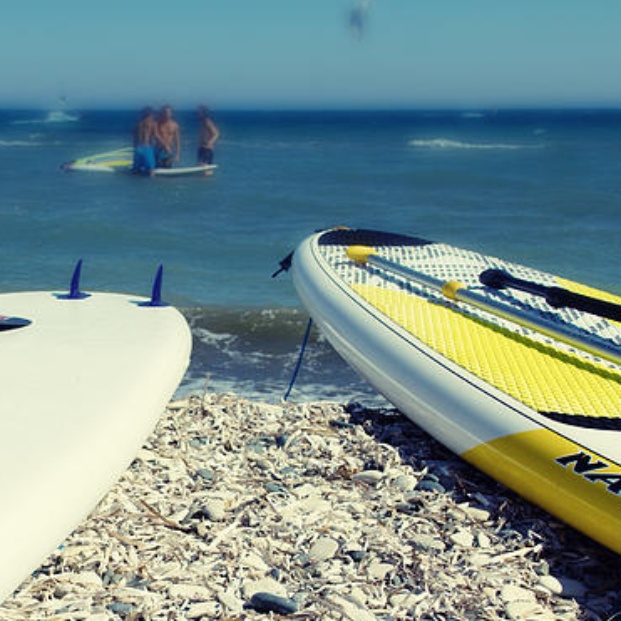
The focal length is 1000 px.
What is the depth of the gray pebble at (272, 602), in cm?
272.5
